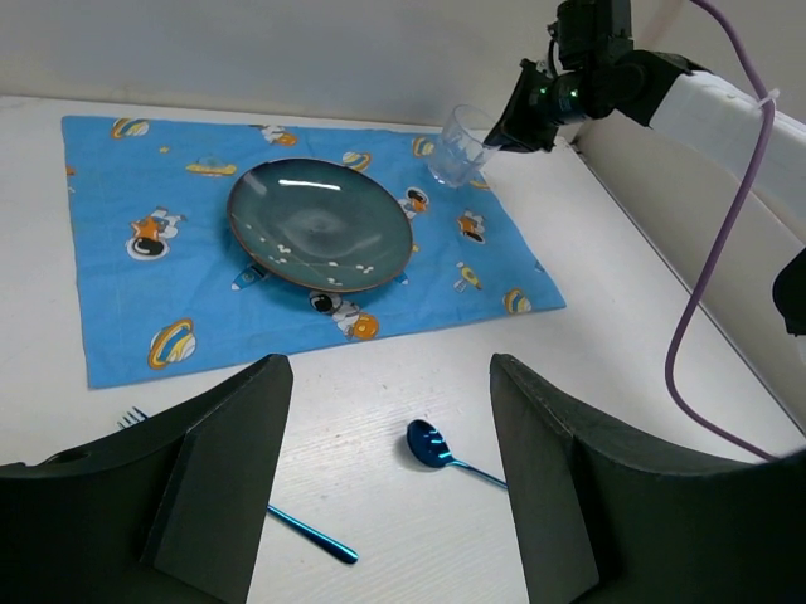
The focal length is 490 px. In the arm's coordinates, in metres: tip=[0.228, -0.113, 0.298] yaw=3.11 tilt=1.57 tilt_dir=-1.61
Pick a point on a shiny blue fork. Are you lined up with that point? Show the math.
Shiny blue fork: pixel (323, 540)
Going straight down, the gripper lands at: (270, 568)
Offset right in the image ≈ 0.037 m
Offset up in the image ≈ 0.022 m
Image right, in the arm's axes = (cos(yaw), sin(yaw)) = (cos(3.11), sin(3.11)) = (-1.000, 0.032)
Image up, in the arm's axes = (-sin(yaw), cos(yaw)) = (-0.032, -1.000)
Move = offset right * image right + offset up * image up = 0.037 * (-1.000, 0.032) + 0.022 * (-0.032, -1.000) = (-0.038, -0.021) m
Goal = tip + move = (0.228, -0.113) + (-0.038, -0.021) = (0.190, -0.134) m
Length of the move = sqrt((-0.038)^2 + (-0.021)^2) = 0.043 m
Lined up (within 0.02 m)? 0.043 >= 0.02, so no
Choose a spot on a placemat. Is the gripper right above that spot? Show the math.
Placemat: pixel (178, 302)
Going straight down, the gripper lands at: (270, 568)
Offset right in the image ≈ -0.124 m
Offset up in the image ≈ 0.222 m
Image right, in the arm's axes = (cos(yaw), sin(yaw)) = (cos(3.11), sin(3.11)) = (-1.000, 0.032)
Image up, in the arm's axes = (-sin(yaw), cos(yaw)) = (-0.032, -1.000)
Move = offset right * image right + offset up * image up = -0.124 * (-1.000, 0.032) + 0.222 * (-0.032, -1.000) = (0.117, -0.226) m
Goal = tip + move = (0.228, -0.113) + (0.117, -0.226) = (0.345, -0.339) m
Length of the move = sqrt(0.117^2 + (-0.226)^2) = 0.254 m
Lined up (within 0.02 m)? 0.254 >= 0.02, so no
